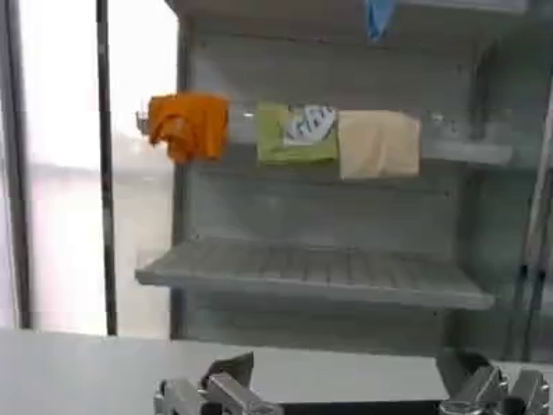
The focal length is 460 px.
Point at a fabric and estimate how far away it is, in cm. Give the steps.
Pixel: (379, 134)
Opposite edges: (339, 144), (419, 144)
Span in the image = 419 - 339 = 80 px
Real span ≈ 18.8 cm
Distance from the camera = focal length * real span / span in the image = 460 * 18.8 / 80 = 108.1 cm
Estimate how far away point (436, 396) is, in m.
0.534
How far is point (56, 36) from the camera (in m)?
1.591
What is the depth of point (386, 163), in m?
1.081
